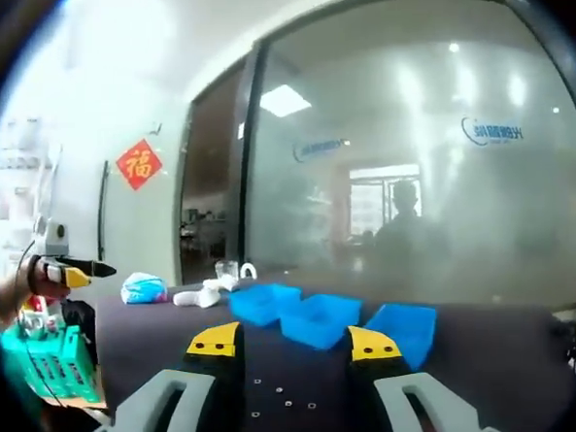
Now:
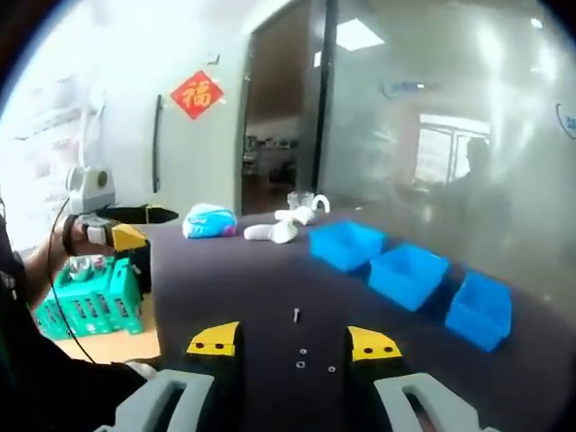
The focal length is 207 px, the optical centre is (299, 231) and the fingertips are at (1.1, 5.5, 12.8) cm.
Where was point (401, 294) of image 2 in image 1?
[315, 337]
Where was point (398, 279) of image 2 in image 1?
[311, 324]
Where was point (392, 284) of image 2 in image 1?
[305, 330]
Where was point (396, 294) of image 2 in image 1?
[310, 338]
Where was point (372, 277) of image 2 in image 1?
[283, 327]
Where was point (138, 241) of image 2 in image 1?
[85, 282]
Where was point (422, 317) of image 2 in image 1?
[337, 354]
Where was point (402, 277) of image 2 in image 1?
[315, 322]
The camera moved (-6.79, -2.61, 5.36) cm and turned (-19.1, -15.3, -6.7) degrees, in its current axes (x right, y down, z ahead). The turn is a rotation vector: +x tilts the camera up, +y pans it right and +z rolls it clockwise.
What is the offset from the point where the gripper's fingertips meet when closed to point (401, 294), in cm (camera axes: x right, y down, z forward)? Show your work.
In image 1: (315, 337)
Lens distortion: too large to triangulate
Depth by eye ~ 30.2 cm
Right of the camera ~ 17.1 cm
Down from the camera ~ 10.6 cm
Offset = (right, down, depth) - fingertips = (17.1, 10.6, 30.2) - (1.1, 5.5, 12.8) = (16.0, 5.1, 17.4) cm
Between the fingers? no
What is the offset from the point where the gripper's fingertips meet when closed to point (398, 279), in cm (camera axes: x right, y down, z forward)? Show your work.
In image 1: (311, 324)
Lens distortion: too large to triangulate
Depth by eye ~ 30.3 cm
Right of the camera ~ 16.3 cm
Down from the camera ~ 7.8 cm
Offset = (right, down, depth) - fingertips = (16.3, 7.8, 30.3) - (1.1, 5.5, 12.8) = (15.2, 2.3, 17.5) cm
Between the fingers? no
